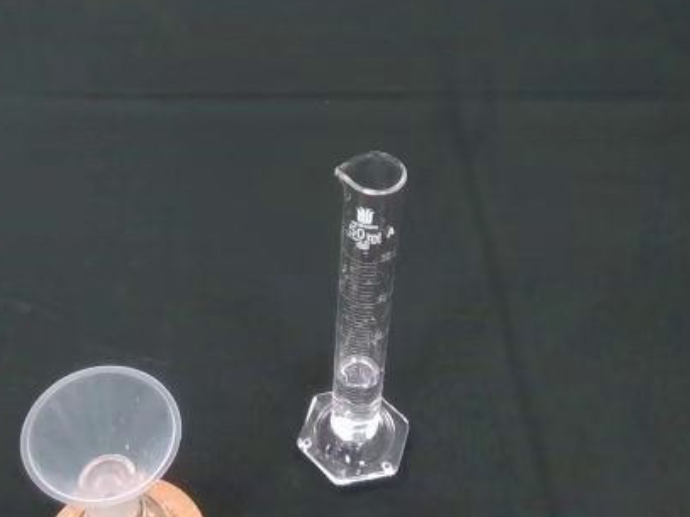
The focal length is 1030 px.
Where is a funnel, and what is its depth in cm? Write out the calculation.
Position in the image: (100, 439)
Edges: (22, 455), (175, 455)
Apparent span = 175 − 22 = 153 px
Actual span ≈ 6.0 cm
Distance from the camera = focal length × actual span / apparent span = 1030 × 6.0 / 153 = 40.4 cm
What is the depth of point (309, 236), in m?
0.688
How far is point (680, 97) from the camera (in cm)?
81.1
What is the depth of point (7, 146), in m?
0.748
